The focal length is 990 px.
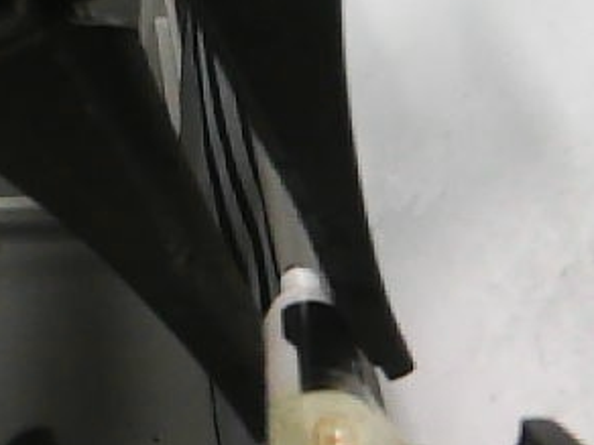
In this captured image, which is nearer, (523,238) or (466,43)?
(523,238)

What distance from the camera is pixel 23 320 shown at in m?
1.290

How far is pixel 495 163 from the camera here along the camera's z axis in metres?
0.266

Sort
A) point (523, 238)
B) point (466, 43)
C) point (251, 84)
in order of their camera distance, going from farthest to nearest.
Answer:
1. point (466, 43)
2. point (523, 238)
3. point (251, 84)

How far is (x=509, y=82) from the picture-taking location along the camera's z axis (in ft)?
0.896

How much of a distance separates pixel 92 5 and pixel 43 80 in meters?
0.019

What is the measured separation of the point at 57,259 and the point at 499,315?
45.74 inches

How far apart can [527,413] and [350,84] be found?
0.124m

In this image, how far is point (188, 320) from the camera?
0.145m

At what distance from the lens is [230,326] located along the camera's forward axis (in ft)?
0.481

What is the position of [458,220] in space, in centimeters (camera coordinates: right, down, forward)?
(4.3, -0.1, 26.7)

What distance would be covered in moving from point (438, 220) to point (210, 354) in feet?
0.446

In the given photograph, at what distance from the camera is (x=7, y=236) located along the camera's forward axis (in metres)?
1.359

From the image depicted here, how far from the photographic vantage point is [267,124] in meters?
0.134

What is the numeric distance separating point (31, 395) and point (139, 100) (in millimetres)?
1164

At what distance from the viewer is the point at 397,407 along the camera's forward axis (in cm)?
25.7

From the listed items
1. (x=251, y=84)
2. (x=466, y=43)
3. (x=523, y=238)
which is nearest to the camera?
(x=251, y=84)

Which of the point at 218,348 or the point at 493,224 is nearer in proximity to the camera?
the point at 218,348

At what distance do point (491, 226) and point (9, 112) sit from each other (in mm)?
157

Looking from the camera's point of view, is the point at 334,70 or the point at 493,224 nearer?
the point at 334,70

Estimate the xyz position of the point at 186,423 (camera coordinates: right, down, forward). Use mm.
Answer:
(-138, 251, 1242)

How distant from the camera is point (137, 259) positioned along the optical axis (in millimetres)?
140

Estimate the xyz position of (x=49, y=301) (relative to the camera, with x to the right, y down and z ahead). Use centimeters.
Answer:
(-32.5, 10.4, 130.9)
